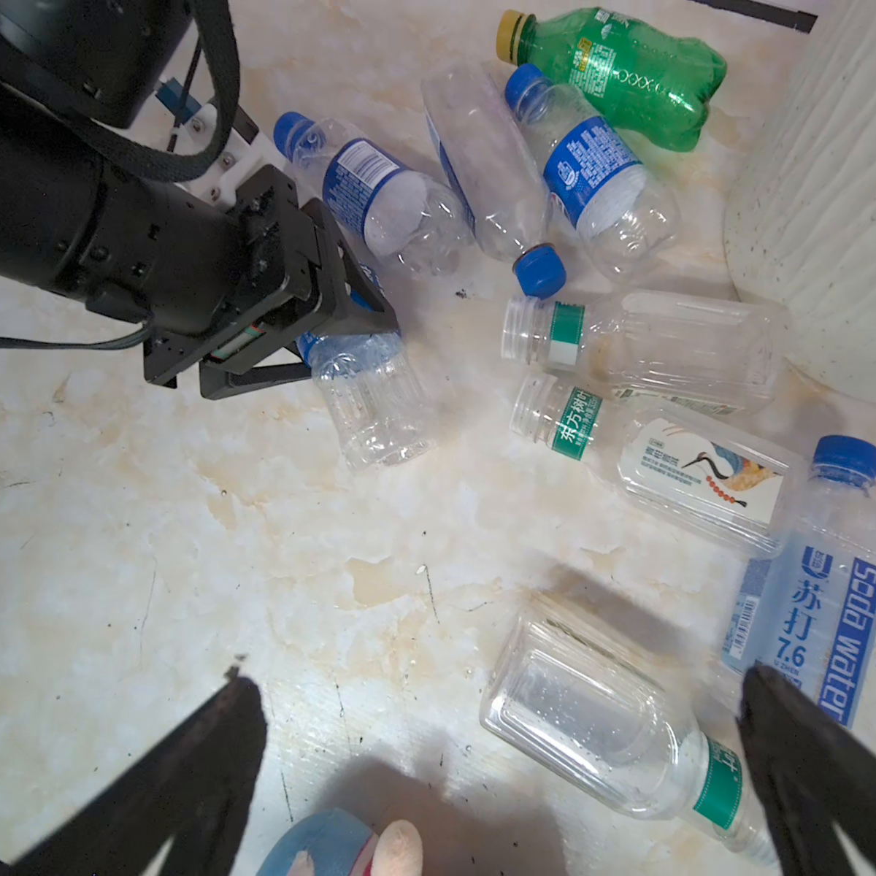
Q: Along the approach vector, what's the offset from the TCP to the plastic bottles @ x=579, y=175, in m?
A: About 0.280 metres.
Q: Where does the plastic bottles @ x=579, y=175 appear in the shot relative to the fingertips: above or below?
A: In the shot, the plastic bottles @ x=579, y=175 is above the fingertips.
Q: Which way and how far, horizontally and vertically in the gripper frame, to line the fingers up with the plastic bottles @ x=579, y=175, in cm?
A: Move the gripper 5.4 centimetres to the right and 7.5 centimetres up.
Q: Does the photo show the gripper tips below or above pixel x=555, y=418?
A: The gripper tips appear below pixel x=555, y=418 in the photo.
